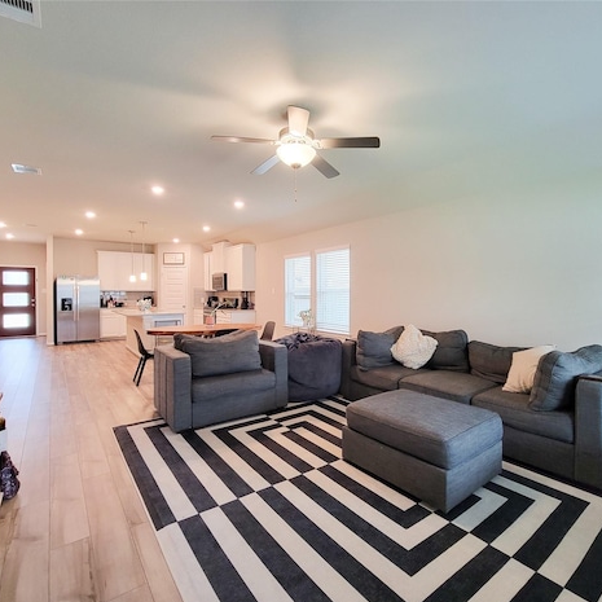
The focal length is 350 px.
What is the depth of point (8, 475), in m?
2.211
